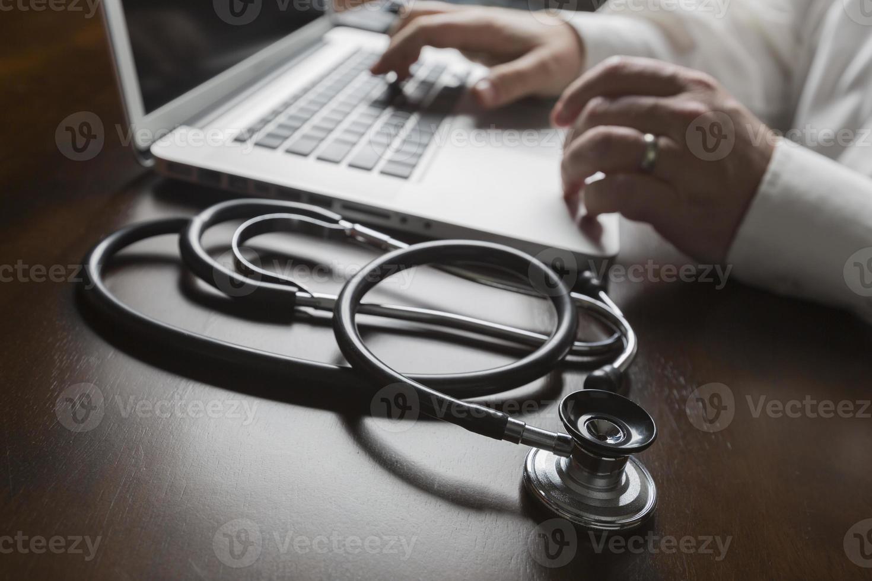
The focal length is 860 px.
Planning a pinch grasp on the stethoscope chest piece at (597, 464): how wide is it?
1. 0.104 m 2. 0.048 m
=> 2. 0.048 m
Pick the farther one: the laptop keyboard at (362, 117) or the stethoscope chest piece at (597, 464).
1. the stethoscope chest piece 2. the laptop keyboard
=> 2. the laptop keyboard
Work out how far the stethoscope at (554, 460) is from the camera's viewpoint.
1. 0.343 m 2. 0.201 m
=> 1. 0.343 m
